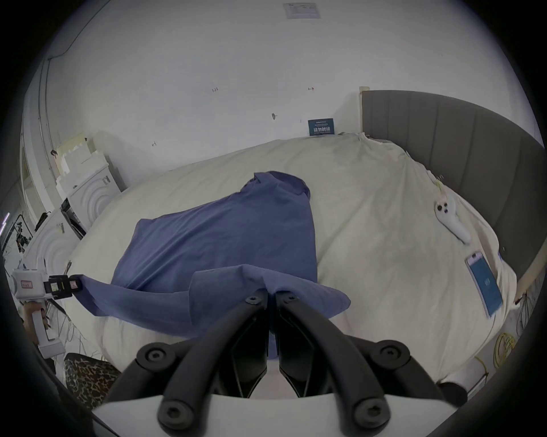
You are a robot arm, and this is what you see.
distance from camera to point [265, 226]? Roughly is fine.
approx. 36 cm
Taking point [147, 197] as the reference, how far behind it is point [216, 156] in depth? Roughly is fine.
approx. 39 cm
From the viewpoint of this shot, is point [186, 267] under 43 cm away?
yes
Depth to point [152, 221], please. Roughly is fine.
approx. 47 cm
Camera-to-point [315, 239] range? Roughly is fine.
approx. 31 cm
